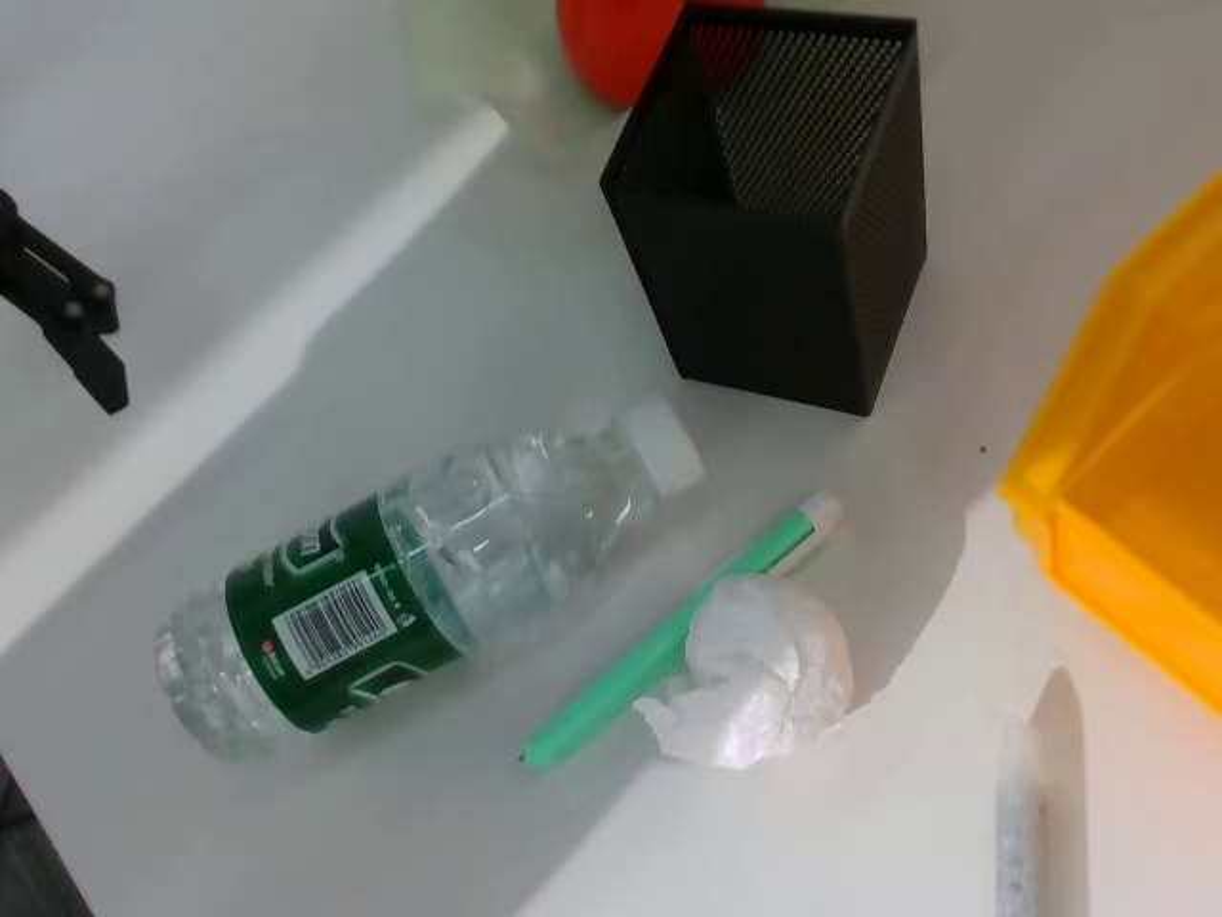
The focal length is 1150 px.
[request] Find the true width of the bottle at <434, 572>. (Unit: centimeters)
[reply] 5.8 cm
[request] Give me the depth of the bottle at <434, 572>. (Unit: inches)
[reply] 13.7 in or so.
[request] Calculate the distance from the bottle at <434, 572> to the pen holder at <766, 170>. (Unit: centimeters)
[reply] I'd say 17.9 cm.
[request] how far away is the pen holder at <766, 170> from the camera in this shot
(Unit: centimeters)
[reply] 40.2 cm or so.
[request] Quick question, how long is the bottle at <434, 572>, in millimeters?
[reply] Approximately 177 mm.
